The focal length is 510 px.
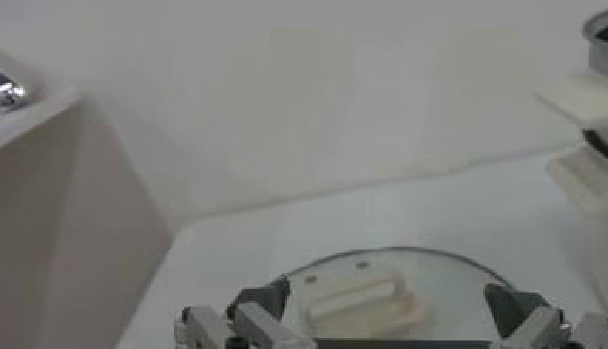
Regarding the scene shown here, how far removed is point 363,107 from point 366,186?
0.356 ft

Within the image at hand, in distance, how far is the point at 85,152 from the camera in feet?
2.27

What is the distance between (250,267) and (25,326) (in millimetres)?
443

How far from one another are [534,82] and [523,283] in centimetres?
29.6

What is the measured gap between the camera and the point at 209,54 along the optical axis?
62.9 cm

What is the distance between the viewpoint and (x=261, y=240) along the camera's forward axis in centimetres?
61.8

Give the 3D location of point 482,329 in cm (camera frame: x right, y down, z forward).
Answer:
(14.5, 12.6, 39.9)

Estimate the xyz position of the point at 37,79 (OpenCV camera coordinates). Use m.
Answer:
(-0.309, -0.112, 0.637)

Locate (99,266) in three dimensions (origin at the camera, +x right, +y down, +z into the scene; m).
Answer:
(-0.285, 0.129, 0.761)

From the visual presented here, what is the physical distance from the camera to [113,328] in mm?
803

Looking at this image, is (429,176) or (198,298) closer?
(198,298)

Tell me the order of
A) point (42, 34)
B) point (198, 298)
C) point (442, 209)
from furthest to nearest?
point (42, 34) → point (442, 209) → point (198, 298)

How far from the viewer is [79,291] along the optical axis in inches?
30.68

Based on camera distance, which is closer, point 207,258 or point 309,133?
point 207,258

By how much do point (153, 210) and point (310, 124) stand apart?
0.25 metres

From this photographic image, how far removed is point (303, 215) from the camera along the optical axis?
65.0cm

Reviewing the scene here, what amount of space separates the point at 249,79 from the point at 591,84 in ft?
1.40

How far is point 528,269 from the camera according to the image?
448 mm

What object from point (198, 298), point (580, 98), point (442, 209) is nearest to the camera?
point (580, 98)

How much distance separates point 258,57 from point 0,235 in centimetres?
43.6

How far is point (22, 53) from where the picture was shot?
642 millimetres

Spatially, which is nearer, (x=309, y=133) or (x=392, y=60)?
(x=392, y=60)

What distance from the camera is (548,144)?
64.9cm
